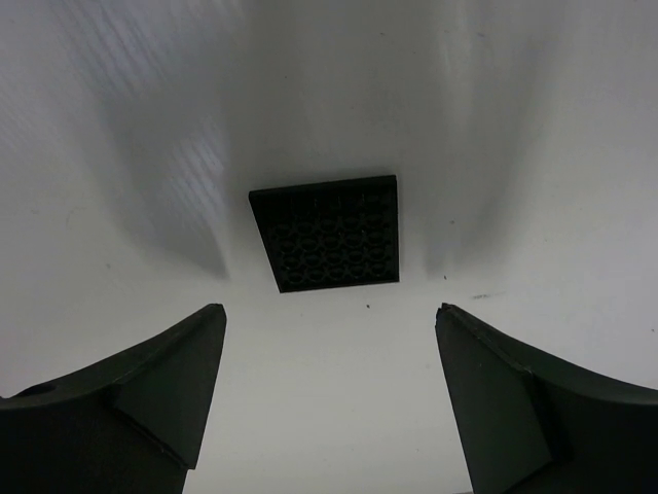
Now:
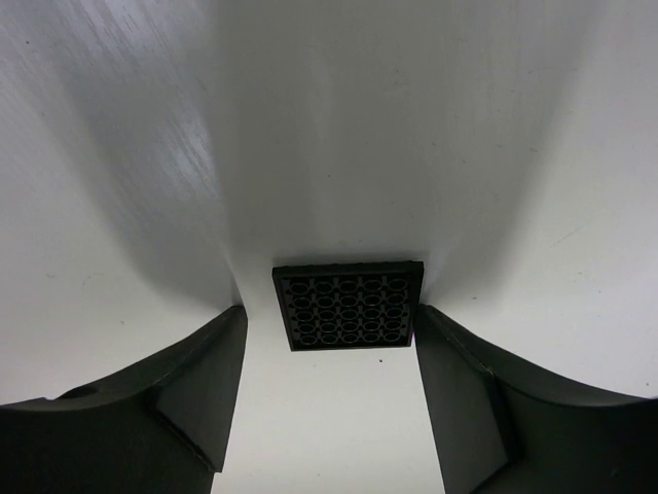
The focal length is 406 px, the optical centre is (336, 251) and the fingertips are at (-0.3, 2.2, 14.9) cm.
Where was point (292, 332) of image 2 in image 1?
[279, 271]
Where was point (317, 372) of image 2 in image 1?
[307, 319]
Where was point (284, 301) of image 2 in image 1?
[266, 232]
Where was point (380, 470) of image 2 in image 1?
[391, 453]
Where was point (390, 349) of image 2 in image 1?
[379, 285]
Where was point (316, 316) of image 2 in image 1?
[299, 248]
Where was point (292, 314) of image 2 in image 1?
[276, 248]
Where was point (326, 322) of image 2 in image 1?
[310, 255]
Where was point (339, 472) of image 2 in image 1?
[348, 457]
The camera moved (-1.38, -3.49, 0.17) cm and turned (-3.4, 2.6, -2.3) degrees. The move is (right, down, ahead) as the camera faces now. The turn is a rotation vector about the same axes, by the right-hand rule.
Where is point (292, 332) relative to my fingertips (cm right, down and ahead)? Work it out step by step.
Same point in image 1: (279, 271)
Lens distortion: small
With the camera's turn undone = (279, 271) rotated by (3.4, -2.6, 2.3) degrees = (260, 244)
Parallax in y = 244 - 332 = -88 px
Pixels from centre = 244 - 251 = -7 px
Depth = (focal length · move down - pixels from centre · move ahead) / parallax = (406 · (-3.49) - (-7) · 0.17) / (-88) = (-1416.94 - (-1.19)) / (-88) = -1415.75 / (-88) = 16.1 cm
Right of the camera = (x - centre x) · depth / focal length = (292 - 336) · 16.1 / 406 = -1.7 cm
Down from the camera = (y - centre y) · depth / focal length = (332 - 251) · 16.1 / 406 = 3.2 cm
Offset = (right, down, depth) - fingertips = (-1.7, 3.2, 16.1) - (-0.3, 2.2, 14.9) = (-1.4, 1.0, 1.2) cm
Would the fingertips close on that exact spot? maybe
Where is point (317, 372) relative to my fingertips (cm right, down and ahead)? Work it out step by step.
Same point in image 1: (307, 319)
Lens distortion: small
With the camera's turn undone = (307, 319) rotated by (3.4, -2.6, 2.3) degrees = (286, 293)
Parallax in y = 293 - 372 = -79 px
Pixels from centre = 293 - 251 = 42 px
Depth = (focal length · move down - pixels from centre · move ahead) / parallax = (406 · (-3.49) - 42 · 0.17) / (-79) = (-1416.94 - 7.14) / (-79) = -1424.08 / (-79) = 18.0 cm
Right of the camera = (x - centre x) · depth / focal length = (317 - 336) · 18.0 / 406 = -0.8 cm
Down from the camera = (y - centre y) · depth / focal length = (372 - 251) · 18.0 / 406 = 5.4 cm
Offset = (right, down, depth) - fingertips = (-0.8, 5.4, 18.0) - (-0.3, 2.2, 14.9) = (-0.5, 3.2, 3.1) cm
Would the fingertips close on that exact spot? no
